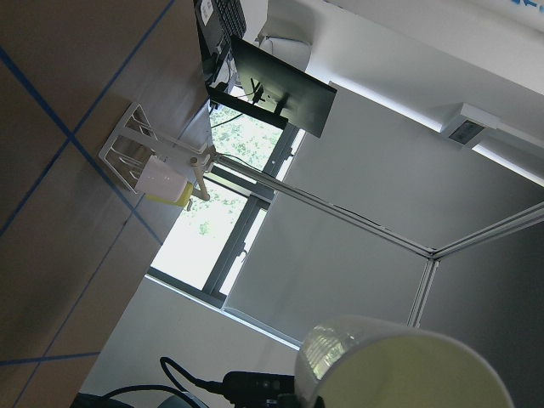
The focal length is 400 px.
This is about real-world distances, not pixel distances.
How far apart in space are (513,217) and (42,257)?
3.580ft

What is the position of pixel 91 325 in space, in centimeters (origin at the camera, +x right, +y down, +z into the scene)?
(-50.4, 33.1, 110.0)

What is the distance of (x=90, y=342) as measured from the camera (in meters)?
1.153

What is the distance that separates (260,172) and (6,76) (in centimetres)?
105.1

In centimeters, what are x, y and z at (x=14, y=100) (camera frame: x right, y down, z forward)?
(-33.0, -13.5, 50.3)

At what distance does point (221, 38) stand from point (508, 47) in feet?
6.065

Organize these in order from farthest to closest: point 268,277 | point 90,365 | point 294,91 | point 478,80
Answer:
1. point 268,277
2. point 478,80
3. point 90,365
4. point 294,91

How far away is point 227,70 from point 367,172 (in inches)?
59.77

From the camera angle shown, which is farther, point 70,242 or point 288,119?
point 288,119

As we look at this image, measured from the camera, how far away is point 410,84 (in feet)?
8.297

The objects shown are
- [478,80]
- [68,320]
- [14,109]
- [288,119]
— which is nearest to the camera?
[14,109]

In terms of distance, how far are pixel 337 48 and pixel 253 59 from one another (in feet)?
5.339

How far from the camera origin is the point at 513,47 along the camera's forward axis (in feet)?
7.253

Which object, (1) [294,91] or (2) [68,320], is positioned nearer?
(2) [68,320]

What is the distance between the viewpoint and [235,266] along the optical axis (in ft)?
9.221

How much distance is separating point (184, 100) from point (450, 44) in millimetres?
1819

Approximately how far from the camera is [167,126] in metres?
0.992

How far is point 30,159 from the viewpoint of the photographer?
578 millimetres

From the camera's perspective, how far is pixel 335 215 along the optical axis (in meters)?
1.478

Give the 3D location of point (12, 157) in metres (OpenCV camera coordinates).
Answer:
(-0.359, -0.067, 0.543)

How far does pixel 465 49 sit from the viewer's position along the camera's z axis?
7.225 ft

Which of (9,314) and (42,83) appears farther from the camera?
(9,314)

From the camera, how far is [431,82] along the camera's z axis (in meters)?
2.440
